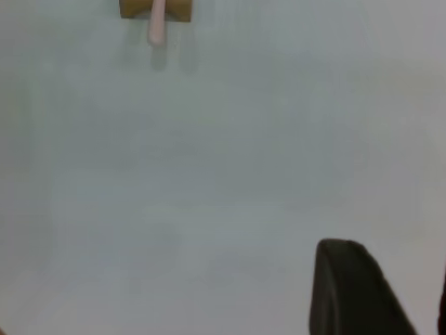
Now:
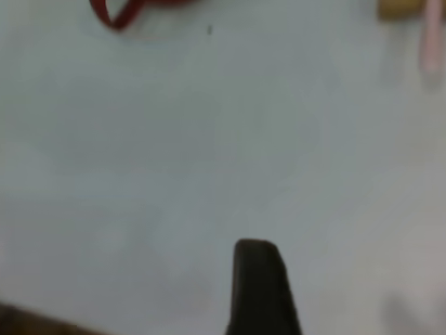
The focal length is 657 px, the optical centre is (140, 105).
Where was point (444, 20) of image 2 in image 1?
[167, 12]
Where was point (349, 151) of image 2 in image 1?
[91, 110]
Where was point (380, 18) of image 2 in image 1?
[122, 16]
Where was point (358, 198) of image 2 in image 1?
[97, 146]
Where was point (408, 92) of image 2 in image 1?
[140, 67]
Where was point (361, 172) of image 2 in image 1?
[100, 126]
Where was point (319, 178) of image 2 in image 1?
[66, 131]
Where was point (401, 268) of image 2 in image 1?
[126, 199]
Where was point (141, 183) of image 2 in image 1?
out of view
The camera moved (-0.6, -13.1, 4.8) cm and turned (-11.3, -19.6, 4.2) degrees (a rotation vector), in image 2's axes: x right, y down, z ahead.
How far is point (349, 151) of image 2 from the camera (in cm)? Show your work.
Match in image 1: (91, 110)
Lens distortion: small
Without the rotation = (91, 110) rotated by (11.3, 19.6, -4.2) degrees = (317, -29)
Parallax in y = -29 - 151 = -180 px
Pixels from centre = -29 - 105 = -134 px
Depth = (focal length × move down - pixels from centre × move ahead) / parallax = (657 × (-13.1) - (-134) × 4.8) / (-180) = (-8606.7 - (-643.2)) / (-180) = -7963.5 / (-180) = 44.2 cm
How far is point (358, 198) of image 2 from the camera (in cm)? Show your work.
Match in image 1: (97, 146)
Lens distortion: small
Without the rotation = (97, 146) rotated by (11.3, 19.6, -4.2) degrees = (326, 8)
Parallax in y = 8 - 198 = -190 px
Pixels from centre = 8 - 105 = -97 px
Depth = (focal length × move down - pixels from centre × move ahead) / parallax = (657 × (-13.1) - (-97) × 4.8) / (-190) = (-8606.7 - (-465.6)) / (-190) = -8141.1 / (-190) = 42.8 cm
